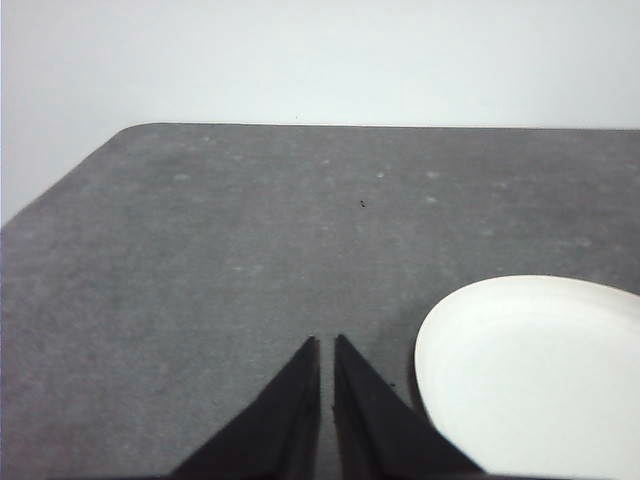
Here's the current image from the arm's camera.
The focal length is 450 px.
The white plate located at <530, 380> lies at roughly 28 centimetres from the camera.
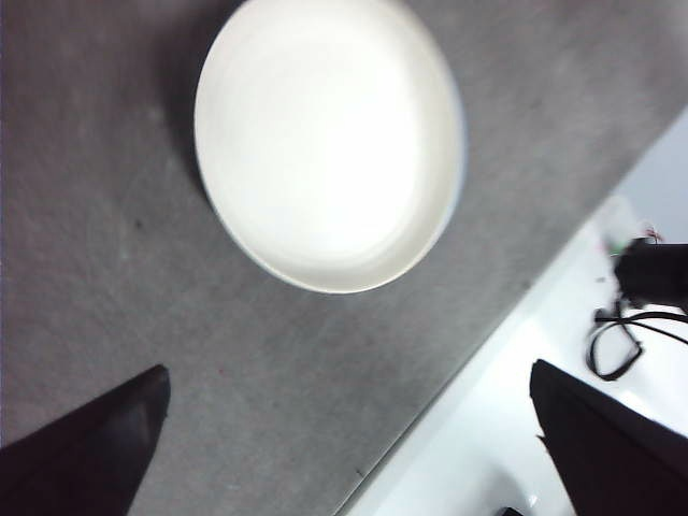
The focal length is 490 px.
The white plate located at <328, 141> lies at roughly 35 centimetres from the camera.
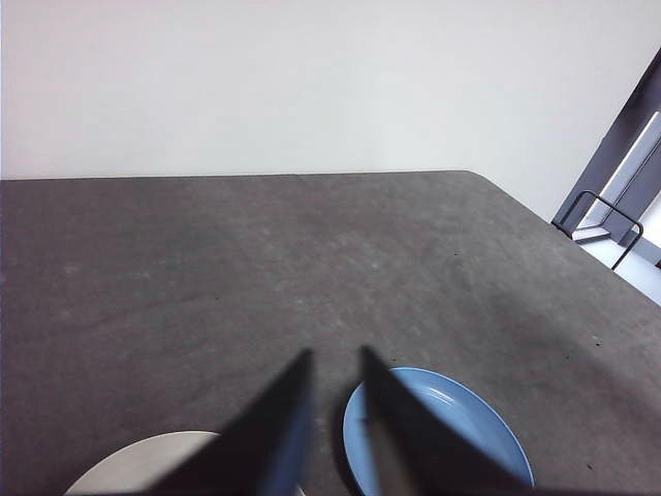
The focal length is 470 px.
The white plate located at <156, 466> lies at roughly 39 centimetres from the camera.
